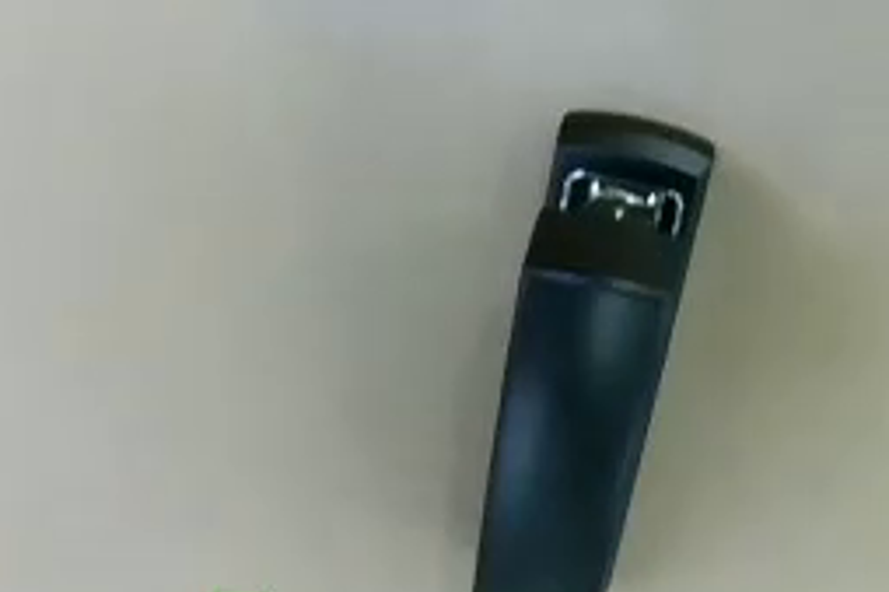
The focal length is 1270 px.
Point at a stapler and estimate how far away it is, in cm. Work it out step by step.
Position in the image: (586, 383)
Edges: (504, 366), (657, 403)
Span in pixels = √((657 - 504)² + (403 - 366)²) = 157 px
Actual span ≈ 2.9 cm
Depth = focal length · actual span / span in pixels = 1270 · 2.9 / 157 = 23.5 cm
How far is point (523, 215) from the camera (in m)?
0.276
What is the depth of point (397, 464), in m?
0.304
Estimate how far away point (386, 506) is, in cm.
30.9
